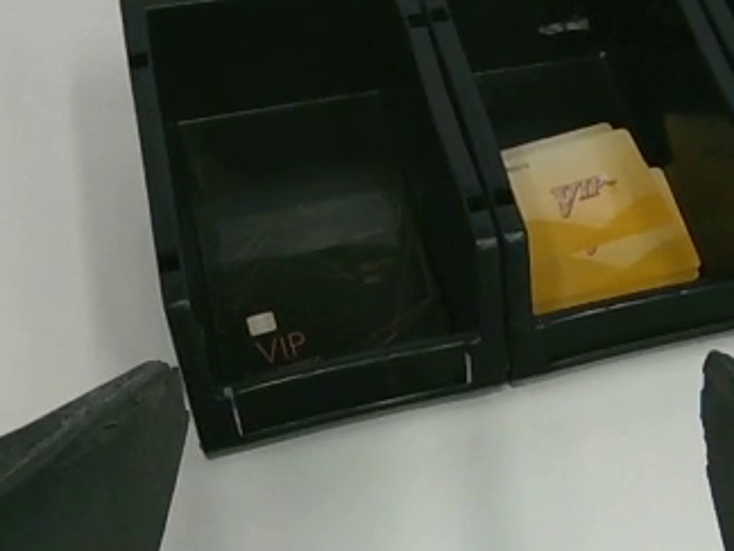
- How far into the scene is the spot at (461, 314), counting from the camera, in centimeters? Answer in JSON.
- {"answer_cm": 35.5}
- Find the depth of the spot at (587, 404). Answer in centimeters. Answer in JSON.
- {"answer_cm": 37.3}
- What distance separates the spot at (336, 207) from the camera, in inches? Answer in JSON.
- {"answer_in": 16.0}
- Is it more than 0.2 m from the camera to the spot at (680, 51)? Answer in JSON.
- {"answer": true}
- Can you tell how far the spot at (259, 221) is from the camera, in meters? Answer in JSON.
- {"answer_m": 0.403}
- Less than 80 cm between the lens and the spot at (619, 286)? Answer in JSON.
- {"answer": true}
